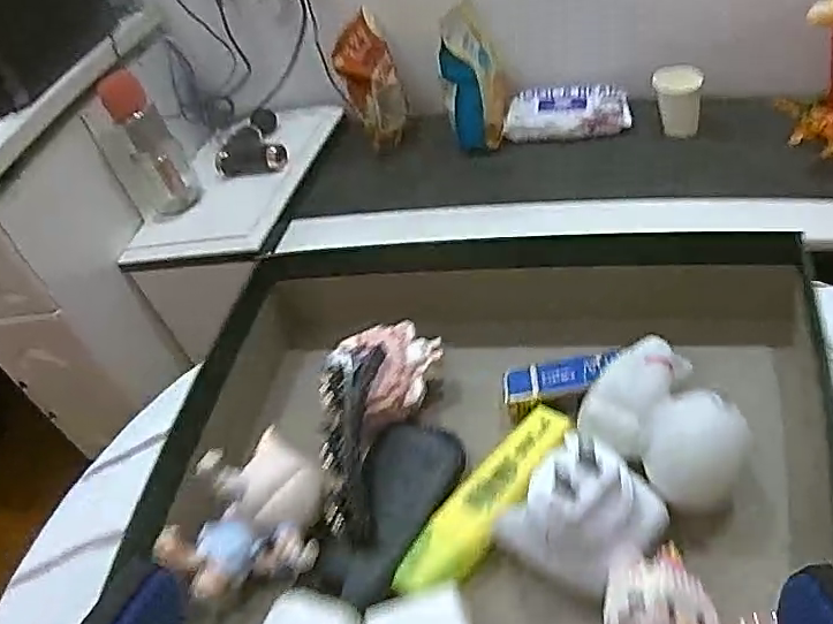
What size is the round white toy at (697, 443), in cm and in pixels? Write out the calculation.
Real span ≈ 4.6 cm
Opposite edges: (686, 510), (706, 390)
Span in pixels = sqrt((706 - 686)^2 + (510 - 390)^2) = 122 px
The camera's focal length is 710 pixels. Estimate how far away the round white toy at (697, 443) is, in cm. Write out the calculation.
Depth = focal length * real span / span in pixels = 710 * 4.6 / 122 = 26.8 cm
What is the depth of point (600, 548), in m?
0.244
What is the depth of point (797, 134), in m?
0.952
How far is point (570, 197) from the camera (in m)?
0.952
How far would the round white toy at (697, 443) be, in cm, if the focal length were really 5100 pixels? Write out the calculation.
Depth = focal length * real span / span in pixels = 5100 * 4.6 / 122 = 192.3 cm
